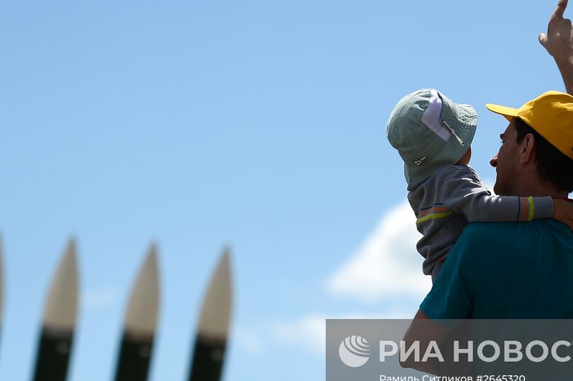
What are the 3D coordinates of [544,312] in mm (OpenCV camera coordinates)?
(1259, 598, 5194)

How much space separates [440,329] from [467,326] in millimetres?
142

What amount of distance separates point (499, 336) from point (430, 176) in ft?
4.21

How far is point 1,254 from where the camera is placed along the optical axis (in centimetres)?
413

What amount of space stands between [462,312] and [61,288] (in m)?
2.06

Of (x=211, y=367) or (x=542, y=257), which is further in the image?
(x=542, y=257)

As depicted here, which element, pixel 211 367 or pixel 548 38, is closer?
pixel 211 367

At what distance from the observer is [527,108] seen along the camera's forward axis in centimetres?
563

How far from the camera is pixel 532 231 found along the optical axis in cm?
528

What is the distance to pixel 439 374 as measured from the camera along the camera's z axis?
534 centimetres

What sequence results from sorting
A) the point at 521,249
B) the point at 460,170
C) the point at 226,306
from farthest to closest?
the point at 460,170, the point at 521,249, the point at 226,306

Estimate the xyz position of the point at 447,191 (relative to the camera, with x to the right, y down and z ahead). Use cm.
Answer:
(90, 1, 599)

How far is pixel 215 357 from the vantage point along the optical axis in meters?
4.01

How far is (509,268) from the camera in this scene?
5.14 m

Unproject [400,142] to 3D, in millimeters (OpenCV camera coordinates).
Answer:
(674, -281, 6270)

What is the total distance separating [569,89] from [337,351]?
2.17 meters

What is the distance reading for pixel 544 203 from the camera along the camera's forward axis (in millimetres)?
5459

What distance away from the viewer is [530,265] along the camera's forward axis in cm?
516

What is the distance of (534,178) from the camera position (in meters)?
5.66

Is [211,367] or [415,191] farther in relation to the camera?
[415,191]

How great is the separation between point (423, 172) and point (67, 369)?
9.40ft

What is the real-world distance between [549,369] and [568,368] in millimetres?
92

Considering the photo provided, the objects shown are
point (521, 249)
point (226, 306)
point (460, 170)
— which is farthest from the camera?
point (460, 170)
